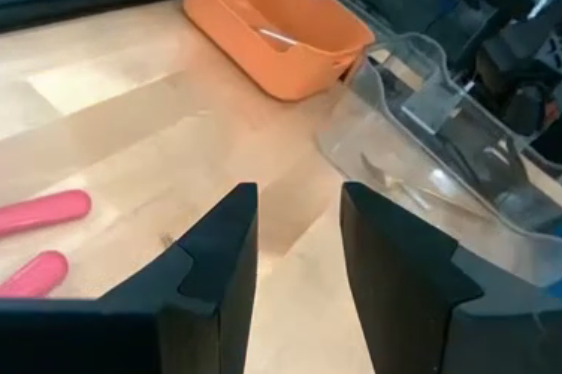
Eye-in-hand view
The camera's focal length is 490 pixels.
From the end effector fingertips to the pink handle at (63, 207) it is two hundred thirty-six millimetres.
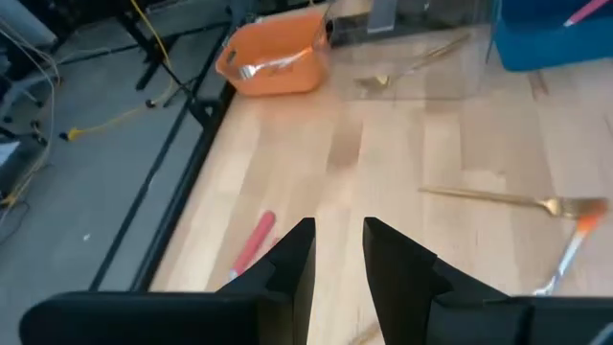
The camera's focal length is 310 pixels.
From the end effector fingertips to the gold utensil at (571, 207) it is three hundred fifty-four millimetres.
